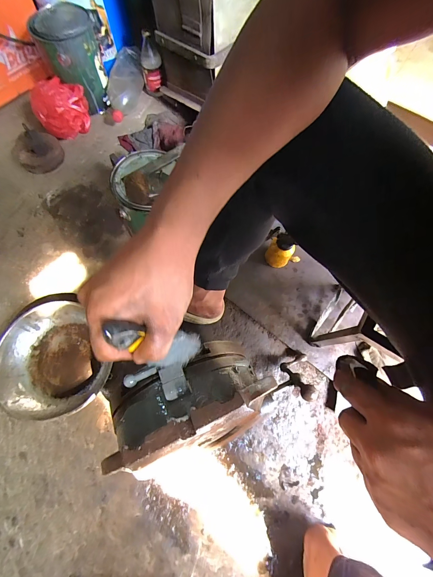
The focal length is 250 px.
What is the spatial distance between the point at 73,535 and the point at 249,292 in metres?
0.63

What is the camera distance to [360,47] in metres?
0.20

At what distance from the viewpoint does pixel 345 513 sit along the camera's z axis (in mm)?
523

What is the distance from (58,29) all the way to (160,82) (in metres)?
0.35

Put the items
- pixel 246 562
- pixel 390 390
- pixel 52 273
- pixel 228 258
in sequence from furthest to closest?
pixel 52 273 → pixel 246 562 → pixel 228 258 → pixel 390 390

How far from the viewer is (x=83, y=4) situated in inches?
36.70

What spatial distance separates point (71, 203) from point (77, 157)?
227 mm

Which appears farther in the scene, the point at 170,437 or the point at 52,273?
the point at 52,273

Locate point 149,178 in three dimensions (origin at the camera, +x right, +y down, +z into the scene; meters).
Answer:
(-0.139, -0.228, 0.524)

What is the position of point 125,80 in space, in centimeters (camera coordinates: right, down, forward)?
(-36.5, -83.3, 101.3)

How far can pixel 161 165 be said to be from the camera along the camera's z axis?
56.0cm

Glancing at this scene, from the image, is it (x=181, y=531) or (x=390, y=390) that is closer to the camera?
(x=390, y=390)

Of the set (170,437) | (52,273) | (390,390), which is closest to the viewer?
(390,390)

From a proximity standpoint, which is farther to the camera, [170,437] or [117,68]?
[117,68]

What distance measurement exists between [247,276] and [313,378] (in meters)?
0.30

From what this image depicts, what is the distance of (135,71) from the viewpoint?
1039 millimetres

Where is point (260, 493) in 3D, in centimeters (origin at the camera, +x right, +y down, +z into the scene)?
(9.3, 43.4, 53.6)

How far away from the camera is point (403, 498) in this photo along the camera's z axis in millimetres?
152

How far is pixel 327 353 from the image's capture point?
2.027ft

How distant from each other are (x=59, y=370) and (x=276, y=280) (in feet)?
1.94

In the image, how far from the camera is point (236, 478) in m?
0.54

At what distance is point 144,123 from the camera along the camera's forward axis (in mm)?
993

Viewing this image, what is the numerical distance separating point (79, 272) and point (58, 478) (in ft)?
1.58
